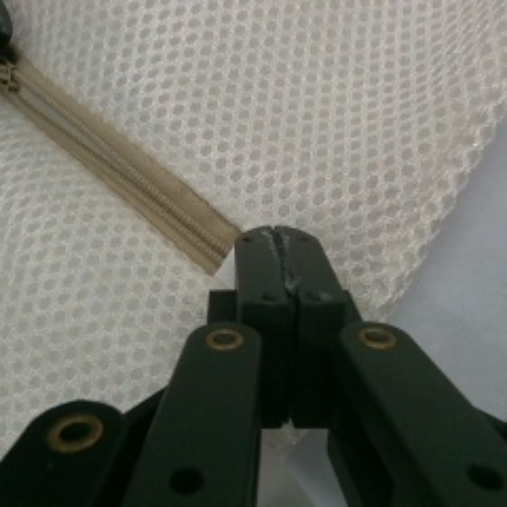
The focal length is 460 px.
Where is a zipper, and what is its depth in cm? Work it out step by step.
Location: (148, 186)
Edge pixels: (96, 174), (126, 139)
Size in pixels = sqrt((126 - 96)**2 + (174 - 139)**2) = 46 px
Actual size ~ 1.2 cm
Depth = focal length * actual size / size in pixels = 460 * 1.2 / 46 = 12.0 cm
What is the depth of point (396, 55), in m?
0.11
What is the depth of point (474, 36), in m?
0.10
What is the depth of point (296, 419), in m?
0.08
